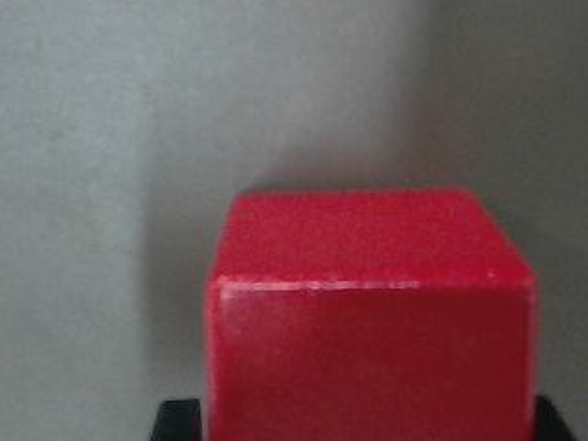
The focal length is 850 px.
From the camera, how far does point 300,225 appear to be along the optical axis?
156 millimetres

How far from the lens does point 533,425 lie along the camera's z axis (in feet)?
0.476

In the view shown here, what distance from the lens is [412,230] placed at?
6.02 inches

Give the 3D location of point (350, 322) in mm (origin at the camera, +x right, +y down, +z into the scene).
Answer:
(9, 15, 132)

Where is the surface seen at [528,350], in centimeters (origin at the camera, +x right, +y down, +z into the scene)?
(3.6, 2.0, 13.4)

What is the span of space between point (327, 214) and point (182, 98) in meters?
0.045

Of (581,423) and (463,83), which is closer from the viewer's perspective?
(463,83)

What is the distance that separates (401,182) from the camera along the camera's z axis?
0.613 ft

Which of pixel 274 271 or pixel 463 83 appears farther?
pixel 463 83

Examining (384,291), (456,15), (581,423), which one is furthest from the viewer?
(581,423)

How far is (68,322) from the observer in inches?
7.82

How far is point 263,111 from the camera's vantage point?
183mm

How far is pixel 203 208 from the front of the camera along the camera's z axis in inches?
7.50

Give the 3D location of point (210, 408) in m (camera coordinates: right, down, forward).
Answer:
(-0.013, 0.030, 0.139)

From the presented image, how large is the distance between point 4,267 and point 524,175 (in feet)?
0.387

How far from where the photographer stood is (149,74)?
7.16 inches

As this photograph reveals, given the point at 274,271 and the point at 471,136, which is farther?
the point at 471,136

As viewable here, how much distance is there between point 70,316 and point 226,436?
0.244 ft

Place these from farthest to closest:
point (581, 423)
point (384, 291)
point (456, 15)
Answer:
point (581, 423) → point (456, 15) → point (384, 291)

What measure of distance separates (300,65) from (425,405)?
0.258ft

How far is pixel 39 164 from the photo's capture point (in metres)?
0.188

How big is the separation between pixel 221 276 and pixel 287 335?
0.014 metres

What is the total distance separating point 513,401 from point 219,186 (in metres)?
0.082
